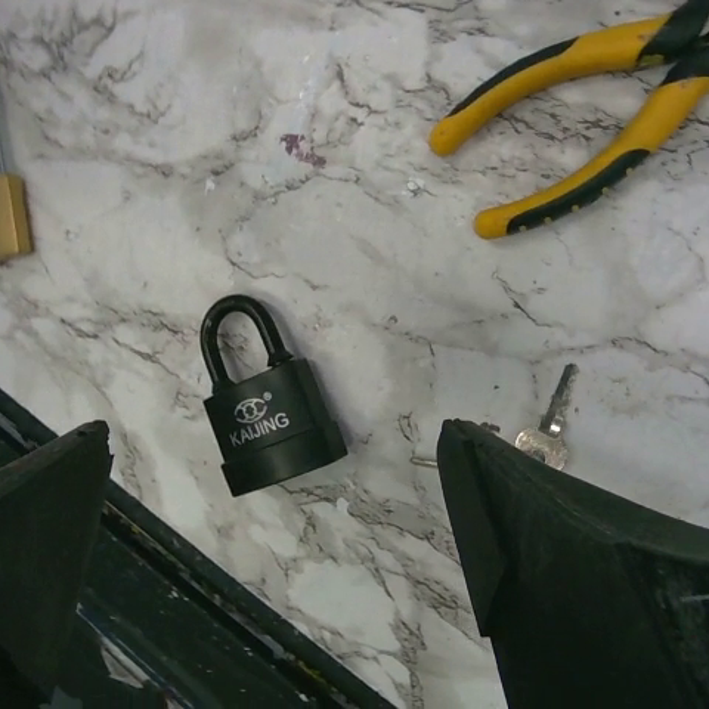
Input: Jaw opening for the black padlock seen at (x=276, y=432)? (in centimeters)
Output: 5.3 centimeters
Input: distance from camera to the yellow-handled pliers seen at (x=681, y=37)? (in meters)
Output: 0.182 meters
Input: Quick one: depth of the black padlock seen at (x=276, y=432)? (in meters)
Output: 0.250 meters
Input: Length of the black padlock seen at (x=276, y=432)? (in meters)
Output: 0.088 meters
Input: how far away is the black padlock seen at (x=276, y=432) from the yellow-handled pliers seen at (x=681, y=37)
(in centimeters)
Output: 19.9 centimeters
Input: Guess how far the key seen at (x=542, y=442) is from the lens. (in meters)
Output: 0.228 meters
